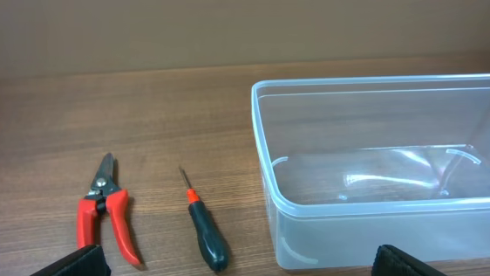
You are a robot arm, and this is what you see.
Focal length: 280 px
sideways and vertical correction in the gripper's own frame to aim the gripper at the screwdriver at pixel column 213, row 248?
left 25mm, down 107mm
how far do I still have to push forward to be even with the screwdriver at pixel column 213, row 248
117mm
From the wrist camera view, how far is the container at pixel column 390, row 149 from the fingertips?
348mm
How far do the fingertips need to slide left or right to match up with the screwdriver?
left 25mm
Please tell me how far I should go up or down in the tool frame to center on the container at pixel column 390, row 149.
down 84mm
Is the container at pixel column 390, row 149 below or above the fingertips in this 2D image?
above
